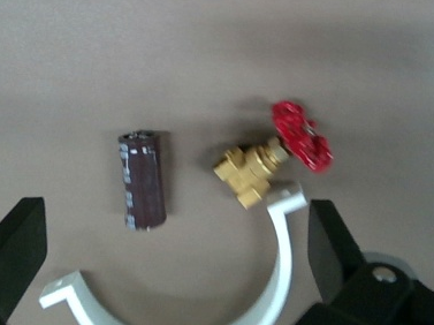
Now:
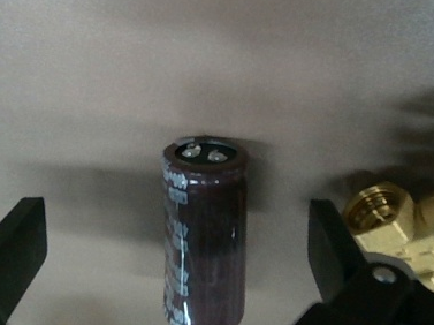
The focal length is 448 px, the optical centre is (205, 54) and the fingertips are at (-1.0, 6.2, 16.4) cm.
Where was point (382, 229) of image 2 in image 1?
[225, 165]
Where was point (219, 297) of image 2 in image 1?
[149, 205]
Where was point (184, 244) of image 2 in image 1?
[128, 179]
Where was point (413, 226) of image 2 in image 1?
[240, 163]
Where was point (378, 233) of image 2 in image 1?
[223, 167]
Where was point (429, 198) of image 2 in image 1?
[248, 149]
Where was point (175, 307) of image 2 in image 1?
[128, 214]
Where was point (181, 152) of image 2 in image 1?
[127, 136]
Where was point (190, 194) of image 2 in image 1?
[130, 155]
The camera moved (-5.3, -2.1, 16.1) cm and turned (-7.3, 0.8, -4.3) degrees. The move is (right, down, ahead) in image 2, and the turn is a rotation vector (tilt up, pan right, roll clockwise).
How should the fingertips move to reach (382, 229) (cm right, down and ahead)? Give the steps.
Same point in image 1: (225, 165)
Lens distortion: small
Corrected for the turn = (225, 165) rotated by (7.3, -0.8, 4.3) degrees = (212, 107)
Shift in x = 212 - 382 = -170 px
Pixels from centre = 212 - 205 = 7 px
Depth = (focal length · move right - pixels from centre · move ahead) / shift = (448 · (-5.3) - 7 · 16.1) / (-170) = (-2374.4 - 112.7) / (-170) = -2487.1 / (-170) = 14.6 cm
Right of the camera = (x - centre x) · depth / focal length = (382 - 205) · 14.6 / 448 = 5.8 cm
Down from the camera = (y - centre y) · depth / focal length = (229 - 54) · 14.6 / 448 = 5.7 cm
Offset = (right, down, depth) - fingertips = (5.8, 5.7, 14.6) - (-1.0, 6.2, 16.4) = (6.8, -0.5, -1.8) cm
Would closing now pinch that exact spot? no
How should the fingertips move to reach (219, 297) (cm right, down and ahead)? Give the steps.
Same point in image 1: (149, 205)
Lens distortion: small
Corrected for the turn = (149, 205) rotated by (7.3, -0.8, 4.3) degrees = (136, 139)
Shift in y = 139 - 297 = -158 px
Pixels from centre = 139 - 54 = 85 px
Depth = (focal length · move down - pixels from centre · move ahead) / shift = (448 · (-2.1) - 85 · 16.1) / (-158) = (-940.8 - 1368.5) / (-158) = -2309.3 / (-158) = 14.6 cm
Right of the camera = (x - centre x) · depth / focal length = (219 - 205) · 14.6 / 448 = 0.5 cm
Down from the camera = (y - centre y) · depth / focal length = (297 - 54) · 14.6 / 448 = 7.9 cm
Offset = (right, down, depth) - fingertips = (0.5, 7.9, 14.6) - (-1.0, 6.2, 16.4) = (1.5, 1.7, -1.8) cm
Would closing now pinch that exact spot? maybe
